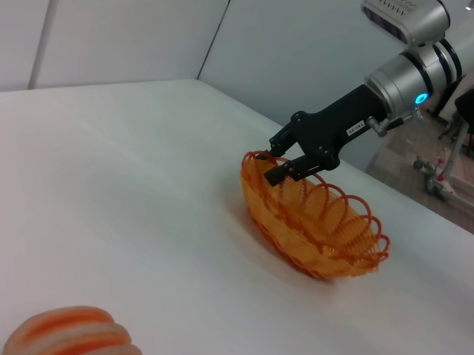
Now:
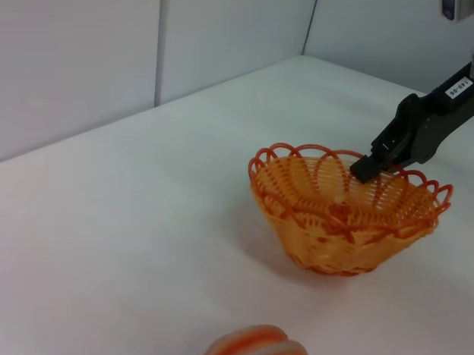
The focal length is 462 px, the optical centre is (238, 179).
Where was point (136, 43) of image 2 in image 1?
[18, 17]
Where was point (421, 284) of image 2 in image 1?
[263, 295]
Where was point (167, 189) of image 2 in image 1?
[20, 169]
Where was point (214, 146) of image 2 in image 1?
[85, 140]
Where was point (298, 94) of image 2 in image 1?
[186, 112]
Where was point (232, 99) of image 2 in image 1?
[117, 101]
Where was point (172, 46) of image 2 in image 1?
[59, 32]
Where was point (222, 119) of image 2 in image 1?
[101, 117]
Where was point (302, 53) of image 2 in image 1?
[198, 78]
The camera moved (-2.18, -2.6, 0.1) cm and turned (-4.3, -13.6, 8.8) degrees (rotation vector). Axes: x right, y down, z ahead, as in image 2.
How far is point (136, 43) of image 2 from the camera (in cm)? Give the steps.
In image 1: (18, 17)
Lens distortion: small
With the camera's turn undone = (18, 17) rotated by (4.3, 13.6, -8.8) degrees = (114, 18)
Disparity in y = 18 - 43 = -25 px
Pixels from centre = 18 - 179 = -161 px
Depth = (focal length * move down - pixels from centre * move ahead) / disparity = (462 * (-2.6) - (-161) * 0.1) / (-25) = (-1201.2 - (-16.1)) / (-25) = -1185.1 / (-25) = 47.4 cm
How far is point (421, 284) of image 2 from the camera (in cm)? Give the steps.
In image 1: (263, 295)
Lens distortion: small
With the camera's turn undone = (263, 295) rotated by (4.3, 13.6, -8.8) degrees = (391, 249)
Disparity in y = 249 - 284 = -35 px
Pixels from centre = 249 - 179 = 70 px
Depth = (focal length * move down - pixels from centre * move ahead) / disparity = (462 * (-2.6) - 70 * 0.1) / (-35) = (-1201.2 - 7) / (-35) = -1208.2 / (-35) = 34.5 cm
